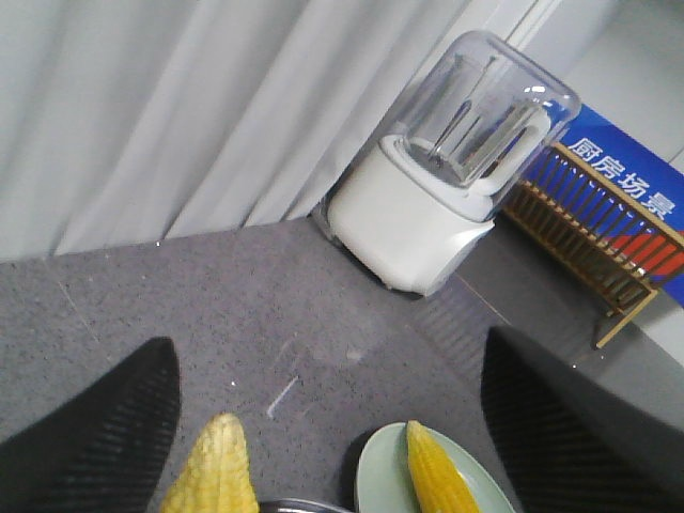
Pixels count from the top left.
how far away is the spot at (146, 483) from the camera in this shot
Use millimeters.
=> ~101 mm
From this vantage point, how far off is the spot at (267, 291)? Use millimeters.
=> ~642 mm
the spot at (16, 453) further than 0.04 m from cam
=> Yep
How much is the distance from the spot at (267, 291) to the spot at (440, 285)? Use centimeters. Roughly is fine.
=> ~31 cm
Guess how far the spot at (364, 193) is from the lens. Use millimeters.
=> ~759 mm
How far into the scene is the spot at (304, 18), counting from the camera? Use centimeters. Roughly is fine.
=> ~49 cm
